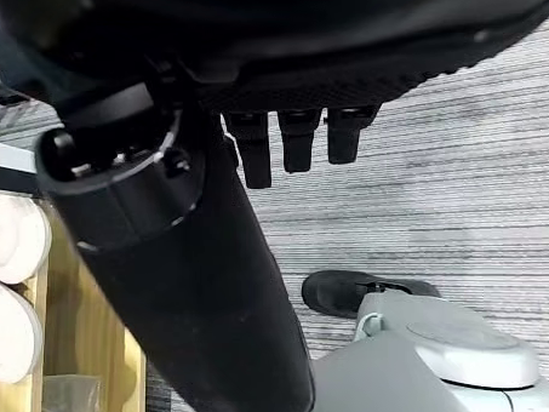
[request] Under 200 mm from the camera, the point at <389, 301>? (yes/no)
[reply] No.
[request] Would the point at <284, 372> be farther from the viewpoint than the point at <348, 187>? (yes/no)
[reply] No.
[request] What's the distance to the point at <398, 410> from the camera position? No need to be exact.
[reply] Depth: 125 mm.
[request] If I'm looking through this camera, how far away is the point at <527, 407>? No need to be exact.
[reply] Roughly 203 mm from the viewpoint.
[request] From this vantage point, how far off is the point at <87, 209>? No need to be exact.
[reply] 58 mm, roughly.
